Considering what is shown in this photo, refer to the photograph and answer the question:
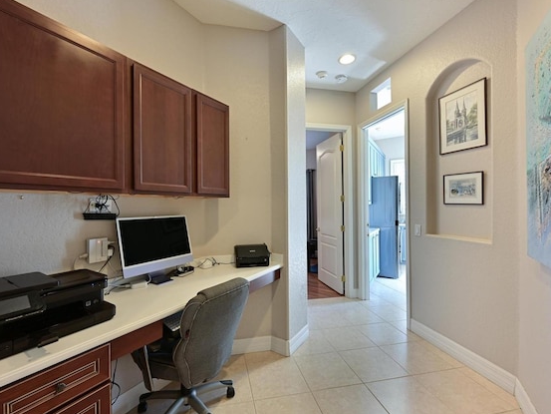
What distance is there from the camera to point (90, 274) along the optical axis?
1.32 metres

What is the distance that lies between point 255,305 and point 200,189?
1202mm

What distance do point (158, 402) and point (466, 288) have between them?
8.15 ft

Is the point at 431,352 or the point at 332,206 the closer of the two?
the point at 431,352

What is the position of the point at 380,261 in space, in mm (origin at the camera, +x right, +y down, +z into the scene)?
(1921, 1011, 5012)

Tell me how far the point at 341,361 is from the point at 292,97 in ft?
7.72

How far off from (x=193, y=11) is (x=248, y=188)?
60.4 inches

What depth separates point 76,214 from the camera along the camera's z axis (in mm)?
1493

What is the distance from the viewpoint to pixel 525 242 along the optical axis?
1.77m

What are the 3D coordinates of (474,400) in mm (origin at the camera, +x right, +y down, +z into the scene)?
(1329, 1293, 1844)

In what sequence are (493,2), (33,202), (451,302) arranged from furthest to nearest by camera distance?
1. (451,302)
2. (493,2)
3. (33,202)

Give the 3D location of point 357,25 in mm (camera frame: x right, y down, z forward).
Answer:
(723, -1618, 2406)

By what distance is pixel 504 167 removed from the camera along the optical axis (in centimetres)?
197

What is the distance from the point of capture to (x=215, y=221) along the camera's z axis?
2376 mm

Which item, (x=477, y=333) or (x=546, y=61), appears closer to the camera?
(x=546, y=61)

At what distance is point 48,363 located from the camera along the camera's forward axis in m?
0.91

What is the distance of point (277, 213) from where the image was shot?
2430 mm

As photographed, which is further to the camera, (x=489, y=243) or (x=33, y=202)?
(x=489, y=243)

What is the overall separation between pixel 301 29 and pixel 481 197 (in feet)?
6.84

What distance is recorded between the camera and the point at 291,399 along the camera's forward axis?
183 cm

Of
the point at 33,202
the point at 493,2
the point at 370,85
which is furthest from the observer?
the point at 370,85

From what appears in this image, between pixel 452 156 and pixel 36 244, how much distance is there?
3.09 metres

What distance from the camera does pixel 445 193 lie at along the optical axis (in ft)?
8.19
